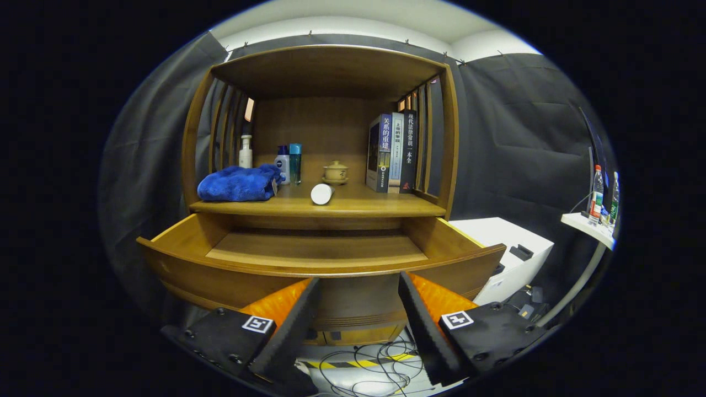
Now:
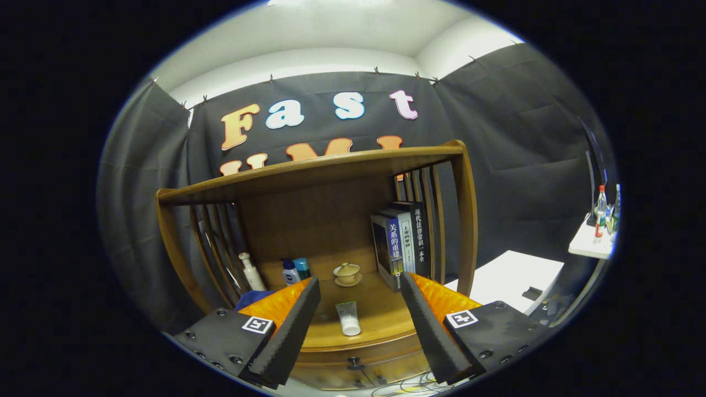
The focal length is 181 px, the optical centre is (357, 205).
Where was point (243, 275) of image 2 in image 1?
[237, 155]
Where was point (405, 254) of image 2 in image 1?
[393, 149]
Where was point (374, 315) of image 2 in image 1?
[349, 196]
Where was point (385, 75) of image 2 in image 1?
[414, 47]
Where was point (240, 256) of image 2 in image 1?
[243, 135]
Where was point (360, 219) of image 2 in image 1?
[360, 130]
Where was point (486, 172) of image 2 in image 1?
[490, 144]
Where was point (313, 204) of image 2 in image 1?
[322, 110]
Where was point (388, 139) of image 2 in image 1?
hidden
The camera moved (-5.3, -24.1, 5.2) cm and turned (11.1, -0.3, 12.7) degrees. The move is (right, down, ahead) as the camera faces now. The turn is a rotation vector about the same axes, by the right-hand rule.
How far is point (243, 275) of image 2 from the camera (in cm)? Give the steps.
Match in image 1: (237, 155)
Lens distortion: too large to triangulate
Depth by eye ≈ 42.5 cm
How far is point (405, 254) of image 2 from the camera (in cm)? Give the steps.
Match in image 1: (393, 149)
Lens distortion: too large to triangulate
Depth by eye ≈ 43.0 cm
